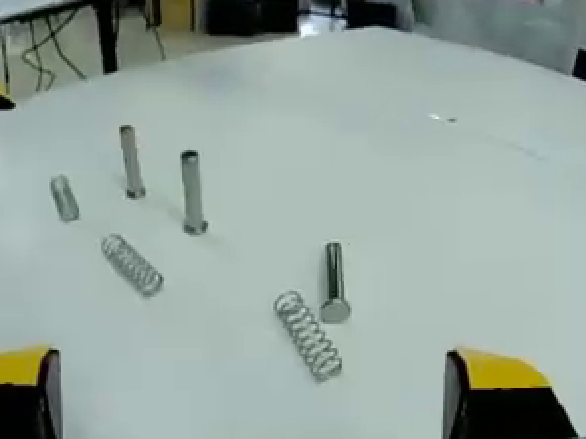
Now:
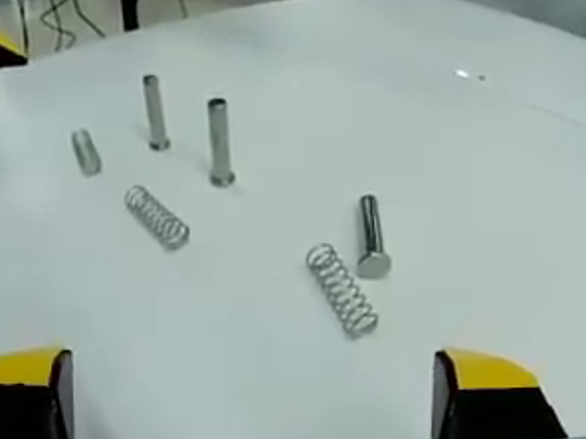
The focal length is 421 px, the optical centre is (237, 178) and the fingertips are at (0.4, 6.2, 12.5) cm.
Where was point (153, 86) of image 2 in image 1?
[129, 136]
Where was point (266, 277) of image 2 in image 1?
[236, 324]
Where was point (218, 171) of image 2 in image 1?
[192, 220]
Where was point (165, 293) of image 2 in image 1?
[140, 339]
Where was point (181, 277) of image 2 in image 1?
[155, 324]
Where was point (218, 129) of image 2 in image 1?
[191, 180]
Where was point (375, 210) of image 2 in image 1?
[339, 257]
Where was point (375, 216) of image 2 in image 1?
[339, 263]
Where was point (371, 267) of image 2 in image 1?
[332, 313]
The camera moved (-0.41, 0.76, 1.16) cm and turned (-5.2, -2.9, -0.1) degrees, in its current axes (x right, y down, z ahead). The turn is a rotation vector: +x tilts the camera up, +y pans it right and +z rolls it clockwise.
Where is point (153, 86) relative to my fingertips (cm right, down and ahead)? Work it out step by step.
In image 1: (129, 136)
Lens distortion: too large to triangulate
Depth ≈ 29.9 cm
Right of the camera ≈ -6.2 cm
Down from the camera ≈ -6.8 cm
Offset = (right, down, depth) - fingertips = (-6.2, -6.8, 29.9) - (0.4, 6.2, 12.5) = (-6.6, -13.0, 17.4) cm
Between the fingers? no
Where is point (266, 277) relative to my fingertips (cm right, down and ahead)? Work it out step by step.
In image 1: (236, 324)
Lens distortion: small
With the camera's turn undone = (236, 324) rotated by (5.2, 2.9, 0.1) degrees = (257, 283)
Disparity in x = 257 - 266 = -9 px, too small to triangulate
Depth ≈ 21.5 cm
Right of the camera = (x - centre x) · depth / focal length = (266 - 237) · 21.5 / 421 = 1.5 cm
Down from the camera = (y - centre y) · depth / focal length = (277 - 178) · 21.5 / 421 = 5.1 cm
Offset = (right, down, depth) - fingertips = (1.5, 5.1, 21.5) - (0.4, 6.2, 12.5) = (1.1, -1.1, 9.0) cm
Between the fingers? no
